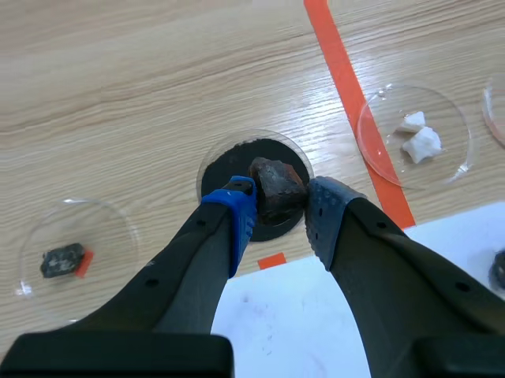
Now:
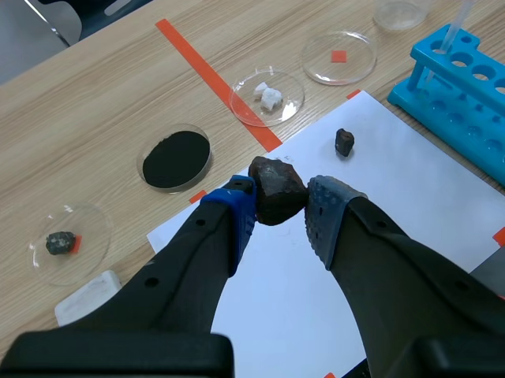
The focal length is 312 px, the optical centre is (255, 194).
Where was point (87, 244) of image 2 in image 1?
[101, 270]
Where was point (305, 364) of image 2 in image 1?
out of view
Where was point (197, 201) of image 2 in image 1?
[270, 268]
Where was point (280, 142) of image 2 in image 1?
[412, 222]
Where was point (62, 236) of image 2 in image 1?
[67, 256]
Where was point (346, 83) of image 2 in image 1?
out of view
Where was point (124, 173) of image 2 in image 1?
[173, 175]
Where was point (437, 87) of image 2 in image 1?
out of view
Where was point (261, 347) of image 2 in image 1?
out of view
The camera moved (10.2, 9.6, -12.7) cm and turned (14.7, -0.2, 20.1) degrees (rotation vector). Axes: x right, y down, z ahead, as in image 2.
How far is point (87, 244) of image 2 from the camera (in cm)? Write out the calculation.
In image 1: (101, 270)
Lens distortion: small
Corrected for the turn = (101, 270) rotated by (-14.7, 0.2, -20.1) degrees = (138, 418)
Shift in y = 418 − 244 = 174 px
Pixels from centre = 418 − 194 = 224 px
Depth = (focal length × move down − pixels from centre × move ahead) ÷ shift = (312 × 9.6 − 224 × (-12.7)) ÷ 174 = (2995.2 − (-2844.8)) ÷ 174 = 5840 ÷ 174 = 33.6 cm
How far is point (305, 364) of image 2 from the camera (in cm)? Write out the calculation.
In image 1: out of view, so can't triangulate
Estimated depth ≈ 25.0 cm
